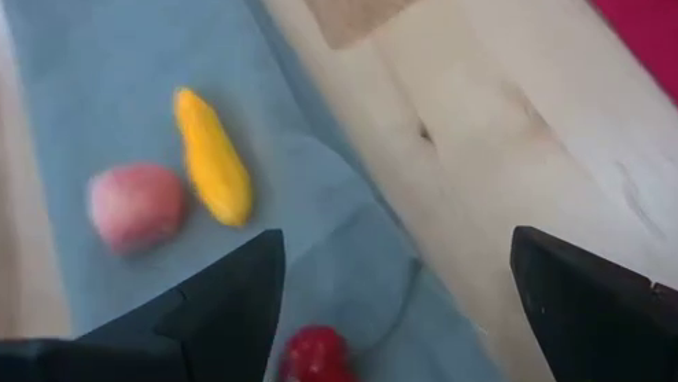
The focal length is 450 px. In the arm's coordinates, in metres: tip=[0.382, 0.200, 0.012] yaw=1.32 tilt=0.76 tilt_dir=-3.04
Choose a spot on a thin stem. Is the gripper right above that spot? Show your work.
Thin stem: at (400, 312)
Going straight down, the gripper lands at: (416, 254)
Error right in the picture ≈ -0.005 m
Error up in the picture ≈ -0.016 m
Picture right, in the arm's axes = (cos(yaw), sin(yaw)) = (cos(1.32), sin(1.32)) = (0.248, 0.969)
Picture up, in the arm's axes = (-sin(yaw), cos(yaw)) = (-0.969, 0.248)
Move = error right × picture right + error up × picture up = -0.005 × (0.248, 0.969) + (-0.016) × (-0.969, 0.248) = (0.014, -0.009) m
New position = tip + move = (0.382, 0.200) + (0.014, -0.009) = (0.396, 0.191) m
Distance to move = √(0.014² + (-0.009)²) = 0.017 m
Lined up (within 0.02 m)? 0.017 < 0.02, so yes
